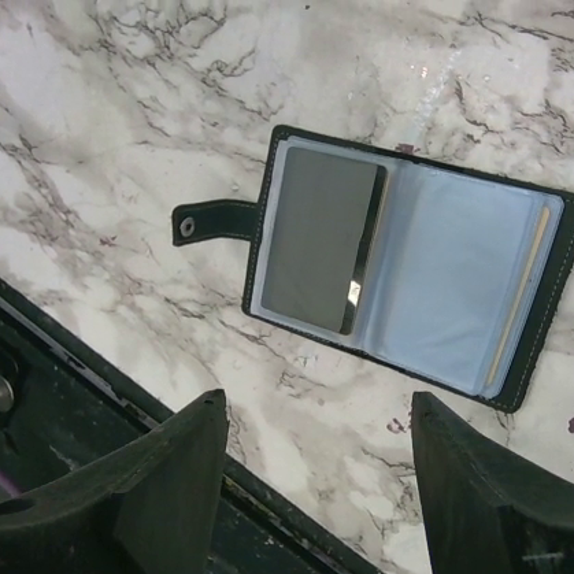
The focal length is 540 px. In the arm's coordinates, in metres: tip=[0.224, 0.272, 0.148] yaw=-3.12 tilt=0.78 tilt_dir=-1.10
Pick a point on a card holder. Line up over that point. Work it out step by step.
Card holder: at (421, 266)
Spot straight below the gripper: (427, 329)
Gap right in the picture ≈ -0.003 m
Gap up in the picture ≈ 0.030 m
Picture right, in the arm's axes = (cos(yaw), sin(yaw)) = (cos(-3.12), sin(-3.12)) = (-1.000, -0.022)
Picture up, in the arm's axes = (-sin(yaw), cos(yaw)) = (0.022, -1.000)
Move = gap right × picture right + gap up × picture up = -0.003 × (-1.000, -0.022) + 0.030 × (0.022, -1.000) = (0.004, -0.030) m
New position = tip + move = (0.224, 0.272) + (0.004, -0.030) = (0.228, 0.242) m
Length of the move = √(0.004² + (-0.030)²) = 0.030 m
Already lined up (within 0.02 m)? 0.030 ≥ 0.02, so no
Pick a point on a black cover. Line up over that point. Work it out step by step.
Black cover: at (214, 218)
Spot straight below the gripper: (427, 329)
Gap right in the picture ≈ -0.111 m
Gap up in the picture ≈ 0.055 m
Picture right, in the arm's axes = (cos(yaw), sin(yaw)) = (cos(-3.12), sin(-3.12)) = (-1.000, -0.022)
Picture up, in the arm's axes = (-sin(yaw), cos(yaw)) = (0.022, -1.000)
Move = gap right × picture right + gap up × picture up = -0.111 × (-1.000, -0.022) + 0.055 × (0.022, -1.000) = (0.112, -0.053) m
New position = tip + move = (0.224, 0.272) + (0.112, -0.053) = (0.336, 0.219) m
Length of the move = √(0.112² + (-0.053)²) = 0.124 m
Already lined up (within 0.02 m)? 0.124 ≥ 0.02, so no
